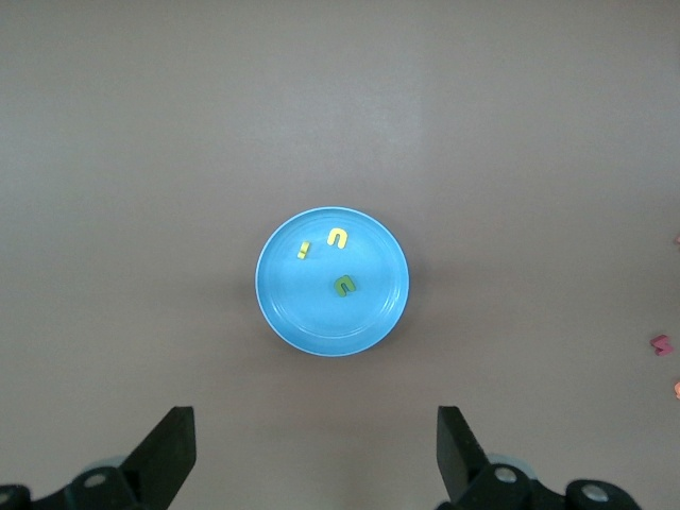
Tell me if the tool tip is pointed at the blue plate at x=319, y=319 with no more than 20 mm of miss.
Nope.
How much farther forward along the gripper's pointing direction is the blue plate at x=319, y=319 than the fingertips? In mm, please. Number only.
390
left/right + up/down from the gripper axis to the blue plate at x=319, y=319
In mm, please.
left 23; down 53
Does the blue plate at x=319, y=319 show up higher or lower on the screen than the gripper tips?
Higher.
